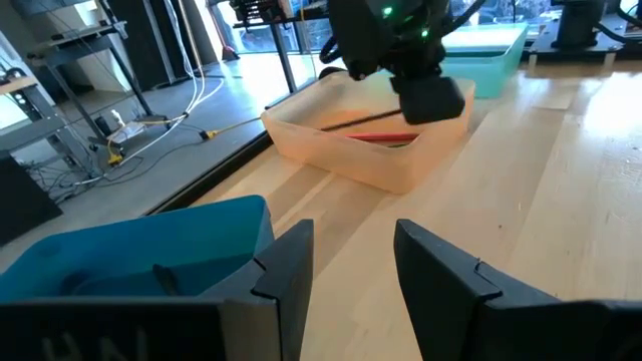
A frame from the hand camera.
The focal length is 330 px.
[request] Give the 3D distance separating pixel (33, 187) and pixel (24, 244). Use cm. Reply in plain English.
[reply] As the crow flies, pixel (33, 187) to pixel (24, 244) is 42.2 centimeters.
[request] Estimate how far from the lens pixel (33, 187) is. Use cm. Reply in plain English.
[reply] Pixel (33, 187) appears at a camera distance of 235.7 centimeters.
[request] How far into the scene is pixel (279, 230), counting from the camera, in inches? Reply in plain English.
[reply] Along the camera's viewing axis, pixel (279, 230) is 14.8 inches out.
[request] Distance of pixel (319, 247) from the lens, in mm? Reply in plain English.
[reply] The distance between the lens and pixel (319, 247) is 340 millimeters.
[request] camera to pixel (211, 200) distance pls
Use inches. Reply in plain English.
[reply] Pixel (211, 200) is at a depth of 18.1 inches.
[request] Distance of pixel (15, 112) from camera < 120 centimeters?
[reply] no
